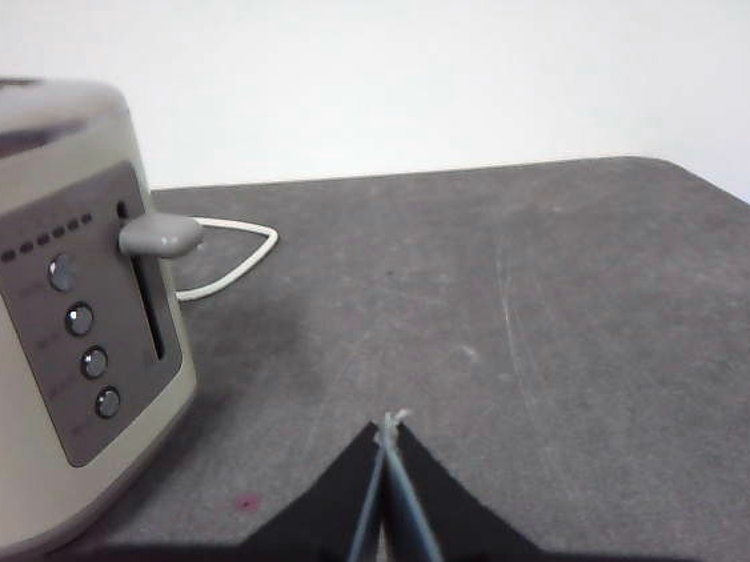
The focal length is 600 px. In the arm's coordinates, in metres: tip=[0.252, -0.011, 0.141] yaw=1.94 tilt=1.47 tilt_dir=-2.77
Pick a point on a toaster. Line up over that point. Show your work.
Toaster: at (51, 305)
Going straight down, the gripper lands: below the image
Gap right in the image ≈ -0.128 m
Gap up in the image ≈ 0.095 m
Image right, in the arm's axes = (cos(yaw), sin(yaw)) = (cos(1.94), sin(1.94)) = (-0.361, 0.933)
Image up, in the arm's axes = (-sin(yaw), cos(yaw)) = (-0.933, -0.361)
Move = gap right * image right + gap up * image up = -0.128 * (-0.361, 0.933) + 0.095 * (-0.933, -0.361) = (-0.042, -0.154) m
New position = tip + move = (0.252, -0.011) + (-0.042, -0.154) = (0.210, -0.165) m
Length of the move = sqrt((-0.042)^2 + (-0.154)^2) = 0.160 m
Lined up before the move (within 0.02 m)? 0.160 >= 0.02, so no
